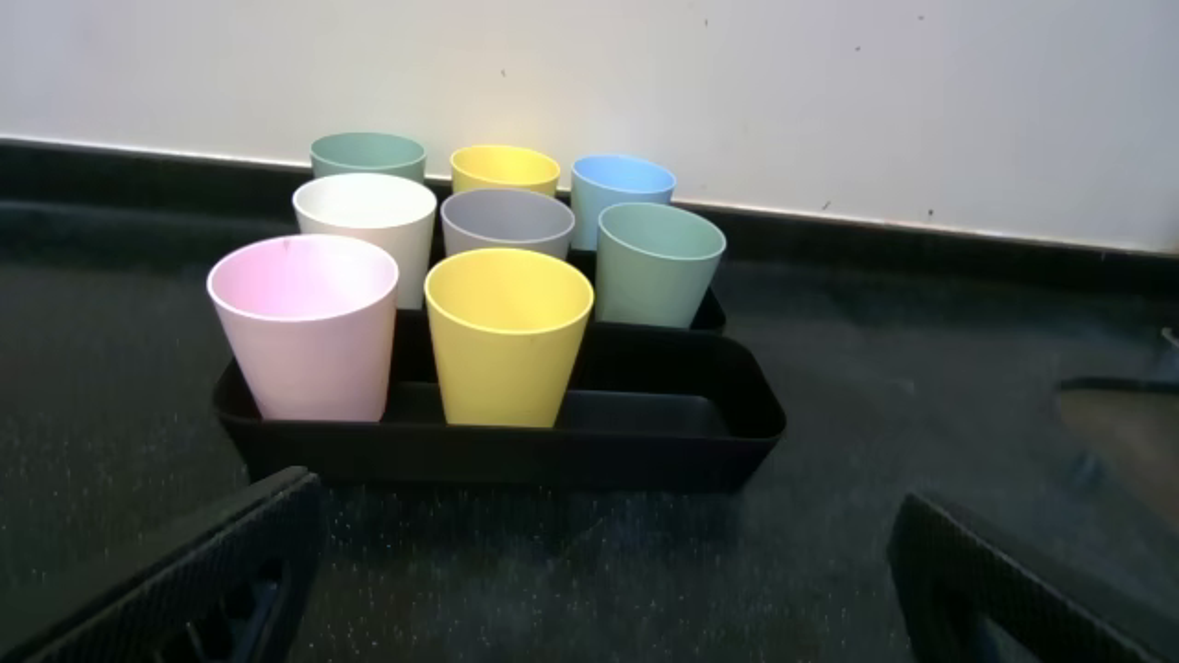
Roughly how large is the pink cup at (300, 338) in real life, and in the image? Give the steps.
True size ≈ 8.7 cm
Opposite edges: (297, 418), (304, 236)
Apparent size = sqrt((304 - 297)^2 + (418 - 236)^2) = 182 px
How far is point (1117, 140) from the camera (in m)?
0.499
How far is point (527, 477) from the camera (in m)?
0.289
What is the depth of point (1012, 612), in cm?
6.2
